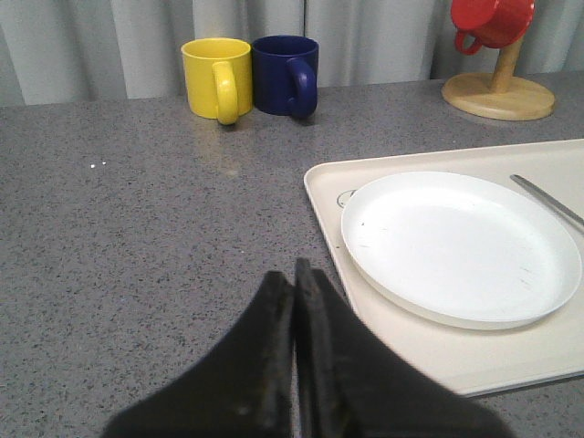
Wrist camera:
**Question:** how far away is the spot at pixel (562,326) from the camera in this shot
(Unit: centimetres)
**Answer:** Estimated at 31.5 centimetres.

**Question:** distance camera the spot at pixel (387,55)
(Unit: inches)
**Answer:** Estimated at 26.6 inches.

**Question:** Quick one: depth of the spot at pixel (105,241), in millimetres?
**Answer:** 388 millimetres, roughly.

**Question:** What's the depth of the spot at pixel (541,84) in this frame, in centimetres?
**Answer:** 69.2 centimetres from the camera.

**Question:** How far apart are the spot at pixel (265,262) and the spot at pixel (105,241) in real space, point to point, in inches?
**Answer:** It comes to 5.6 inches.

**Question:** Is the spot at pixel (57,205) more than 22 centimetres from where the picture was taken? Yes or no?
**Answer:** Yes

